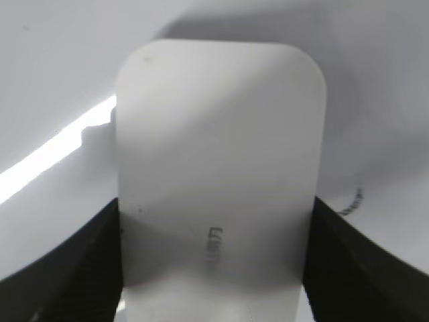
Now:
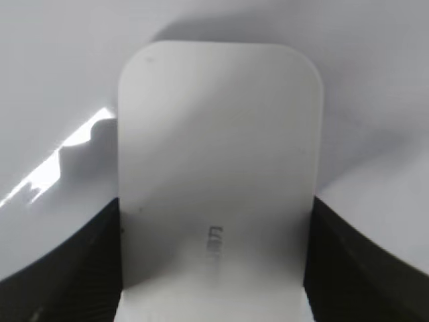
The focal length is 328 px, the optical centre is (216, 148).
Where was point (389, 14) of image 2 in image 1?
out of view
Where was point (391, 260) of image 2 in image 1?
on the gripper
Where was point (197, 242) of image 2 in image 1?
moved
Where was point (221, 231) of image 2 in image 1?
moved
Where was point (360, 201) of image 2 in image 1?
out of view
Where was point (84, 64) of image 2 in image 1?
[356, 86]
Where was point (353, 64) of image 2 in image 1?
out of view
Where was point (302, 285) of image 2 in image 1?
moved
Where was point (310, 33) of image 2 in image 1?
out of view
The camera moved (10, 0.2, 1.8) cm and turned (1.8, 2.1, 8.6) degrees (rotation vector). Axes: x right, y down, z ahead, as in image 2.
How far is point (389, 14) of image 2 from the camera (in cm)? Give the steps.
In image 1: out of view, so can't triangulate
Estimated depth ≈ 13.8 cm
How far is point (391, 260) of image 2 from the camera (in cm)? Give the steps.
In image 1: it moves with the camera, so can't triangulate
Estimated depth ≈ 7.8 cm
